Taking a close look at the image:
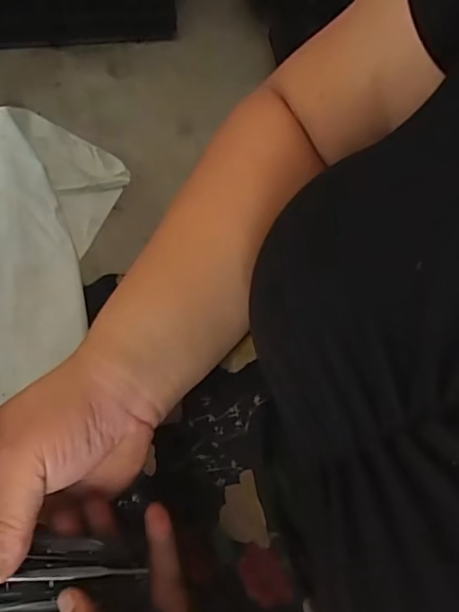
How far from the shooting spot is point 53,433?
24.0 cm

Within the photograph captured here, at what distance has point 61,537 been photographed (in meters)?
0.255

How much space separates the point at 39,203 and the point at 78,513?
292 millimetres

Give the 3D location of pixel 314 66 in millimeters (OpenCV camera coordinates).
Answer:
(44, -132, 326)

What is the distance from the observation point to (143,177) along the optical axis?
114.3cm

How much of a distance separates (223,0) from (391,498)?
4.910 ft

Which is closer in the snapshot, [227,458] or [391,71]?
[391,71]

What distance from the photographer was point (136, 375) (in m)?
0.269

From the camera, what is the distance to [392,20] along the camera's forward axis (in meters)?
0.265

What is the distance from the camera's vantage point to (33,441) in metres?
0.235

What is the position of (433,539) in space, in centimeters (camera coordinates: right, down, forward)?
(6.2, 7.4, 17.0)

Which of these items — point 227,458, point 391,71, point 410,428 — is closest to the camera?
point 410,428

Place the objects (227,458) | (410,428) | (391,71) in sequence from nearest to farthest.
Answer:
(410,428) → (391,71) → (227,458)

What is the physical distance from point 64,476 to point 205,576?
0.097 meters

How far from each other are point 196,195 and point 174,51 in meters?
1.146

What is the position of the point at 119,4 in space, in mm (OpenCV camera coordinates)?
(-273, -699, 1321)

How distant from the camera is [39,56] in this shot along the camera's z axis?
49.73 inches

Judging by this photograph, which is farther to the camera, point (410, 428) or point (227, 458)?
point (227, 458)

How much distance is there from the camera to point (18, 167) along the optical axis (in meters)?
0.472

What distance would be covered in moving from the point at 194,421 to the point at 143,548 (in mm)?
82

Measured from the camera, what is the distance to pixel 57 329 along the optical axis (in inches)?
16.51

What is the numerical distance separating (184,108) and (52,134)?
2.442ft
